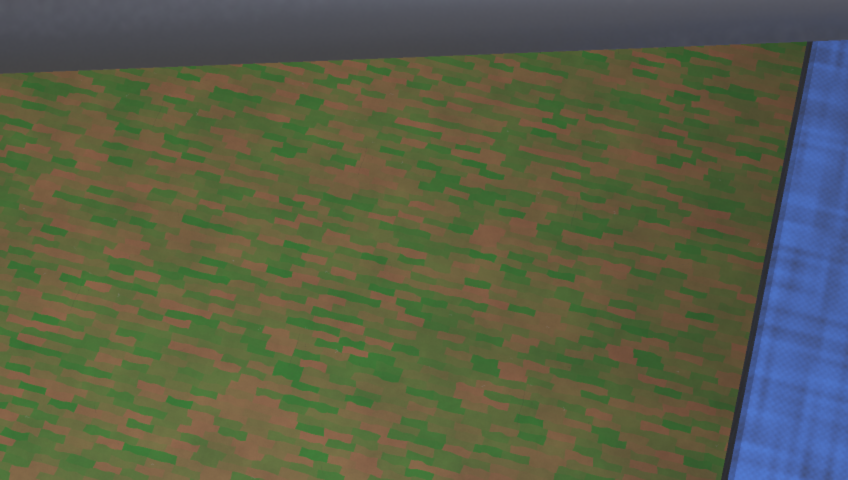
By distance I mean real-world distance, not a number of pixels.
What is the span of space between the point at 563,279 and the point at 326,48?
1.38 m

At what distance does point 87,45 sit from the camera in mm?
296

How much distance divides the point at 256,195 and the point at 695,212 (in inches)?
19.02

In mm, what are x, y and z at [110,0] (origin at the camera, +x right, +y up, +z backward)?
(-58, 45, -286)

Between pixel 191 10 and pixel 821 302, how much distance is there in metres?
0.36

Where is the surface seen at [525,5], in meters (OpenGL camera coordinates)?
(0.017, 0.039, -0.255)

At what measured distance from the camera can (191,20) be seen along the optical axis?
28.3cm

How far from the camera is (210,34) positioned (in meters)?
0.28

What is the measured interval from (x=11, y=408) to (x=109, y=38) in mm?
1342

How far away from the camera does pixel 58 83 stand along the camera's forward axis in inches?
69.83

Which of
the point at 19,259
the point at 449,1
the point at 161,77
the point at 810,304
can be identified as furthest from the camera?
the point at 161,77

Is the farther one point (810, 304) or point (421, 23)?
point (810, 304)

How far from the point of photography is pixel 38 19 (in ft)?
0.97

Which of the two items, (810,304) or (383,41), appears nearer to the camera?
(383,41)

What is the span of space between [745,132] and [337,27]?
1516 millimetres

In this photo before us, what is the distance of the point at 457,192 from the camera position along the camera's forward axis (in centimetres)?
169.8

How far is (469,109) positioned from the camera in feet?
5.75

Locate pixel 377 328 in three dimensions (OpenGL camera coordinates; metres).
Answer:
(-0.049, -0.093, -1.614)

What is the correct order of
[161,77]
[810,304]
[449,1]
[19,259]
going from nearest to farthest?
1. [449,1]
2. [810,304]
3. [19,259]
4. [161,77]

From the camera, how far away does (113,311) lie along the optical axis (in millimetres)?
1624

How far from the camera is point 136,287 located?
1639 millimetres

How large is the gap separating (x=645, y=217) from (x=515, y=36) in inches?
56.54

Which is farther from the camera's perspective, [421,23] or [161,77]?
[161,77]
